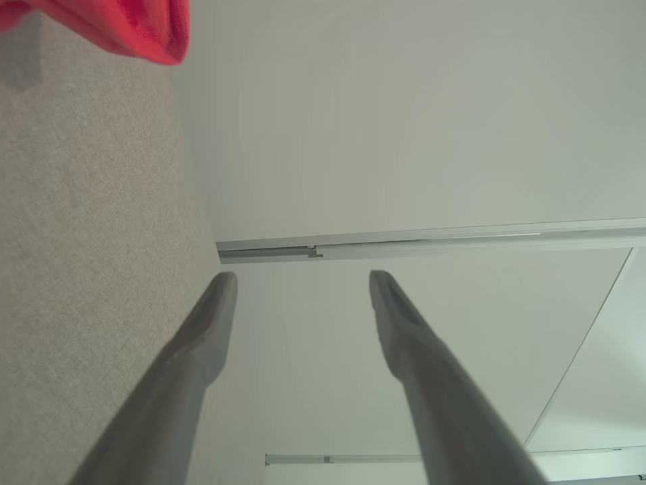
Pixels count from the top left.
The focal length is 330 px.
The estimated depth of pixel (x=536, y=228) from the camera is seventy-two centimetres.
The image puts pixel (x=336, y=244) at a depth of seventy-four centimetres.
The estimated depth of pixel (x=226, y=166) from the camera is sixty-four centimetres.
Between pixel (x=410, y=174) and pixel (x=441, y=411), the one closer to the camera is pixel (x=441, y=411).
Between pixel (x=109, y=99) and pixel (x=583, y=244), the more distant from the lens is pixel (x=583, y=244).
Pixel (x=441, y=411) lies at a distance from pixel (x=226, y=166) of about sixty-four centimetres.
